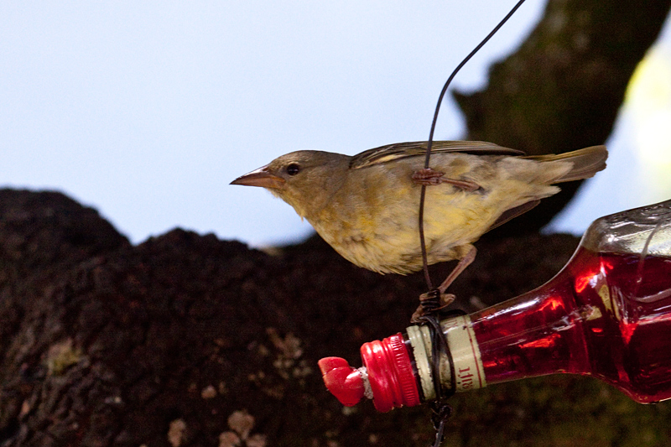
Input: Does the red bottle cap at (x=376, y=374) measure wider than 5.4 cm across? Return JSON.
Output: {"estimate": false}
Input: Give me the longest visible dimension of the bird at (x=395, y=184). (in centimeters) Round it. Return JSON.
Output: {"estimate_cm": 16}
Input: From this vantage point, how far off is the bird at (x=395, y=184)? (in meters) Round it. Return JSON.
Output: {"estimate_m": 0.37}
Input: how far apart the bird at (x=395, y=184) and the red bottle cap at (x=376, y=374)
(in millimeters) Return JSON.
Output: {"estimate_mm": 86}
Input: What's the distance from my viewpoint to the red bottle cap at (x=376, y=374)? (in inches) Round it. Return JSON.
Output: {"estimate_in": 13}
